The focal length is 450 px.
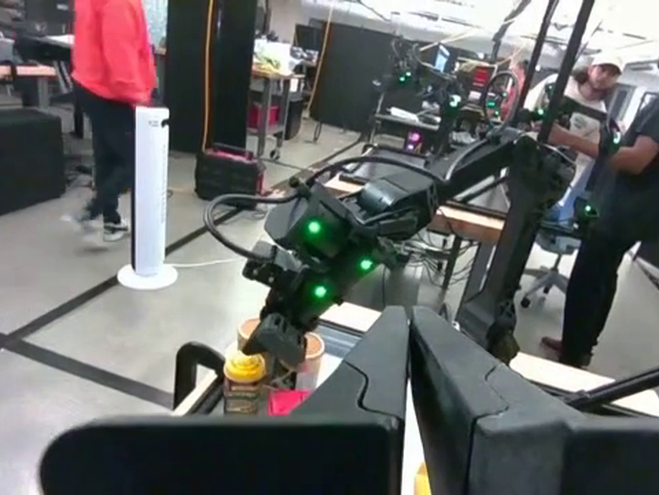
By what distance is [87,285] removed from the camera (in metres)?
2.467

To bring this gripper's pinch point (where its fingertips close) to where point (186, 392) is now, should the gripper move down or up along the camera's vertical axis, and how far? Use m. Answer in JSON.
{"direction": "down", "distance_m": 0.204}

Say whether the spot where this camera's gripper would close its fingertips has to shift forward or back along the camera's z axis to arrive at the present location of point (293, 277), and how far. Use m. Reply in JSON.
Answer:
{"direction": "forward", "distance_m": 0.385}

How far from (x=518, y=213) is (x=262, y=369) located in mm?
401

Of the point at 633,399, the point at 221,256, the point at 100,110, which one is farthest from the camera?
the point at 221,256

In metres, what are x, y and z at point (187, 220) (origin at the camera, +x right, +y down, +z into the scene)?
(-1.055, -0.200, 3.443)

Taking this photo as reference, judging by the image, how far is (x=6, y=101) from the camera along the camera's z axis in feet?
12.415

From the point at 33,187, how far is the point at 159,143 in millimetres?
1611

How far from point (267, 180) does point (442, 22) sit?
7.270 feet

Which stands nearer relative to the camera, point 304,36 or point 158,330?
point 158,330

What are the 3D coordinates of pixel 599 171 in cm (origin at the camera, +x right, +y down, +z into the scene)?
(107.5, -30.4, 167.5)

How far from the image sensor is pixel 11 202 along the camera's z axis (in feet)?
10.334

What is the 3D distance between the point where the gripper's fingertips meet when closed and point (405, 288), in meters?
2.757

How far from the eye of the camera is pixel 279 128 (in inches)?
219.48

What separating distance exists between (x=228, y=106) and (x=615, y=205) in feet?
11.378

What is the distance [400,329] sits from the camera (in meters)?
0.089

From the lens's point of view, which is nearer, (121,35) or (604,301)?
(604,301)

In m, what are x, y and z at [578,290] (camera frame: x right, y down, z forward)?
(1.141, 0.198, 1.932)

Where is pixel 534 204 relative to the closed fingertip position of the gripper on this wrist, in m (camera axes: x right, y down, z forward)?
(0.259, -0.079, 0.472)

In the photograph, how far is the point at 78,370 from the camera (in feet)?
6.165

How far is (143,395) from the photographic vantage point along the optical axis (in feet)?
5.901

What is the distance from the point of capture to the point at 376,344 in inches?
3.19

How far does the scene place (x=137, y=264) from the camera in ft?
8.257

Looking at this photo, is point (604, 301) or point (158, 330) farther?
point (158, 330)

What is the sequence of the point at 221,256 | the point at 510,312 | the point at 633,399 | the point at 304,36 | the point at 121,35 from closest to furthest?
the point at 510,312 < the point at 633,399 < the point at 121,35 < the point at 221,256 < the point at 304,36

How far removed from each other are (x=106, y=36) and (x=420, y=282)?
7.274 ft

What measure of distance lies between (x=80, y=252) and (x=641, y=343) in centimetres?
365.4
